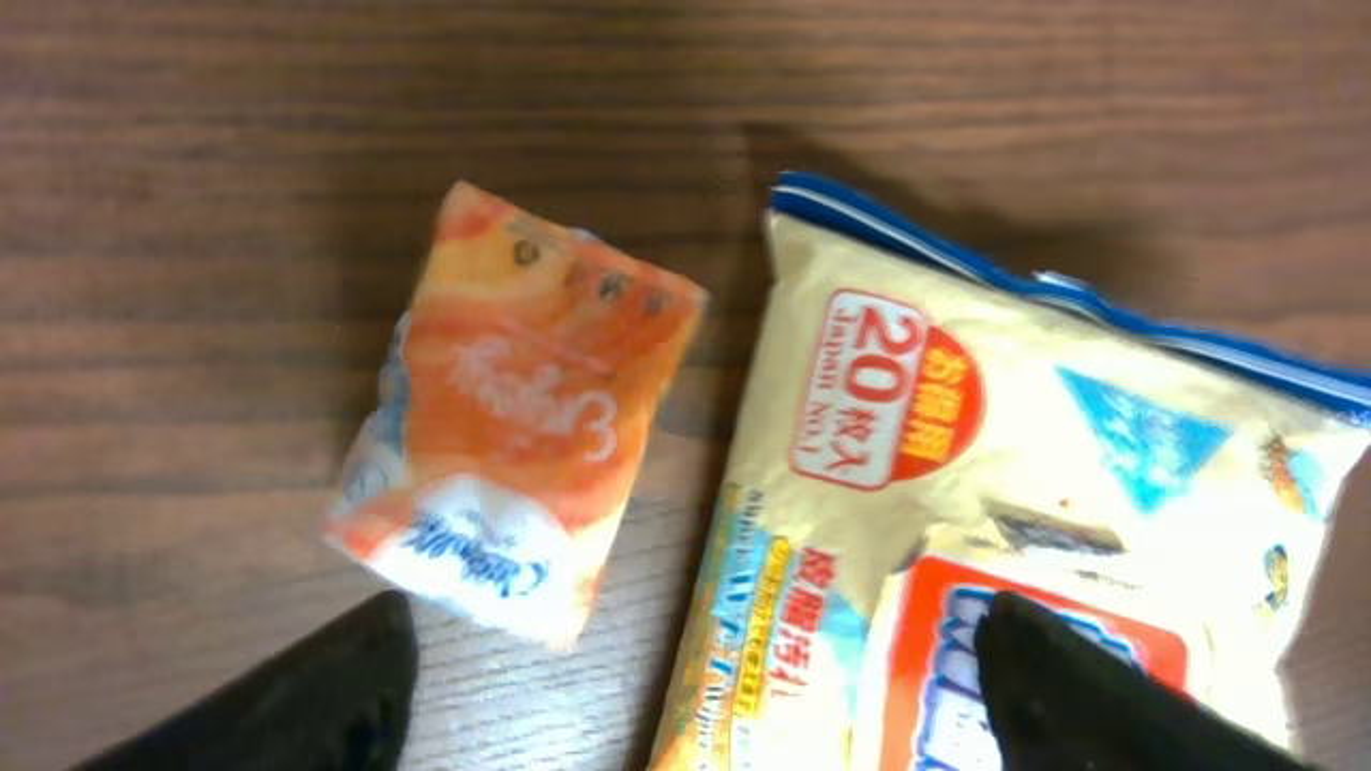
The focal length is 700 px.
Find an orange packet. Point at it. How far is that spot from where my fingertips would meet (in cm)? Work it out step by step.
Where the fingertips would meet: at (683, 632), depth ≈ 9.5 cm
Orange packet: at (545, 330), depth ≈ 12.3 cm
Forward = object depth − fingertip depth = 12.3 − 9.5 = 2.8 cm
Right of the fingertips ≈ -2.5 cm
Down from the fingertips ≈ -4.4 cm
Straight-line distance = √(forward² + right² + down²) = √(2.8² + (-2.5)² + (-4.4)²) = 5.8 cm
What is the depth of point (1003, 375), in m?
0.13
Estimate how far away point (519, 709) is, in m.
0.16
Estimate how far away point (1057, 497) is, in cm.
12.1
